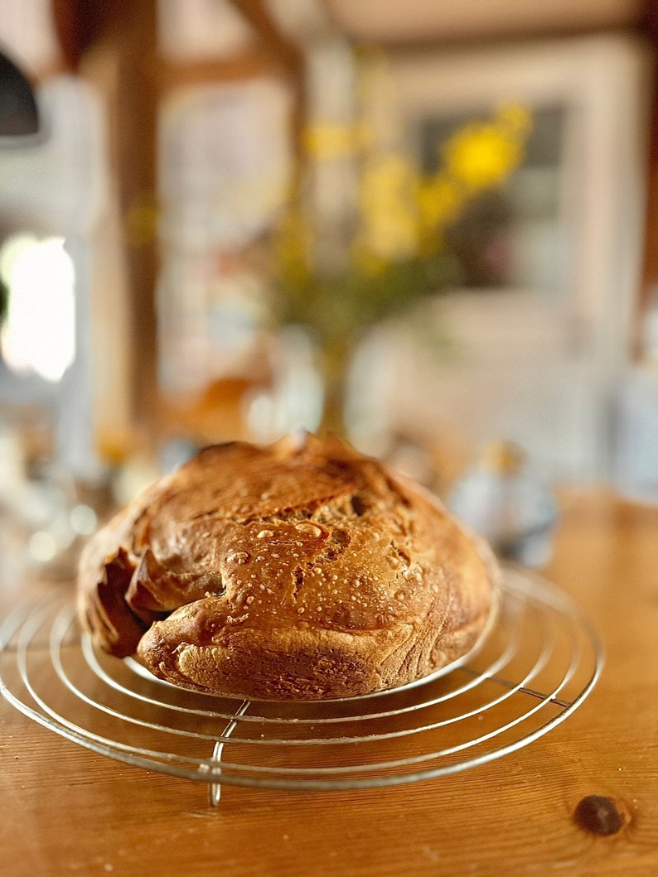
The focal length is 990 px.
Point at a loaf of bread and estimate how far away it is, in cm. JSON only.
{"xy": [285, 575], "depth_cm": 50.0}
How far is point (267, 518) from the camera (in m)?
0.526
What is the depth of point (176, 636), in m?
0.497
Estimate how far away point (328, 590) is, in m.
0.499
